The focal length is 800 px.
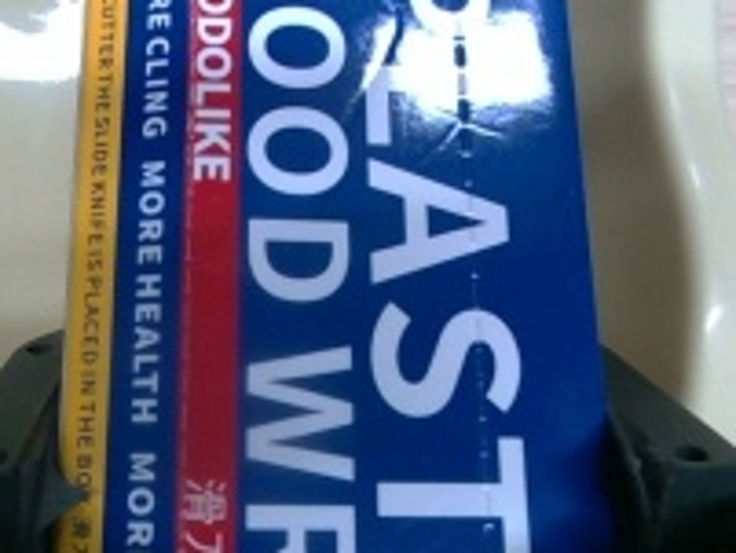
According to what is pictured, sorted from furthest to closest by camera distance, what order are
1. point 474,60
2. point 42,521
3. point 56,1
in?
1. point 56,1
2. point 474,60
3. point 42,521

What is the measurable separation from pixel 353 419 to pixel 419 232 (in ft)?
0.067

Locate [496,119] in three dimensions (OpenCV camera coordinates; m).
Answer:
(0.013, -0.016, 0.089)

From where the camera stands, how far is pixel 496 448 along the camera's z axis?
0.080 metres

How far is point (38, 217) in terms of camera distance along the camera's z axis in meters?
0.213

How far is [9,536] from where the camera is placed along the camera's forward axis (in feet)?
0.215

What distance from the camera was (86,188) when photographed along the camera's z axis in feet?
0.256

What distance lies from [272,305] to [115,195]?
0.064 ft

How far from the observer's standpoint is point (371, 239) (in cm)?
8.3

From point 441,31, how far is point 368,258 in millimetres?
27

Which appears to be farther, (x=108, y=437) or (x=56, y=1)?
(x=56, y=1)

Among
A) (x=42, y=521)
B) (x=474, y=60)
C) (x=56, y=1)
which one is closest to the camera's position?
(x=42, y=521)

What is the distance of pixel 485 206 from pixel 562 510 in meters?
0.031

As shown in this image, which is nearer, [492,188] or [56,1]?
[492,188]

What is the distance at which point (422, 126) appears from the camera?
3.43 inches

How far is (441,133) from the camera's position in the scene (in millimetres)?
87

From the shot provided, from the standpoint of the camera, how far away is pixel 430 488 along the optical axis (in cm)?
7.7

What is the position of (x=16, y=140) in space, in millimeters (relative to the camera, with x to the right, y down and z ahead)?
(-96, -38, 208)

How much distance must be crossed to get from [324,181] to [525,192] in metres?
0.021

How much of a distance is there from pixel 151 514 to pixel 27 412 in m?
0.017

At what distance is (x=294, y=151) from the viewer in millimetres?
83

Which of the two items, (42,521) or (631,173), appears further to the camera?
(631,173)

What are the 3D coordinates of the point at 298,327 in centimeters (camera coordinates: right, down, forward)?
(-0.7, 0.5, 7.9)
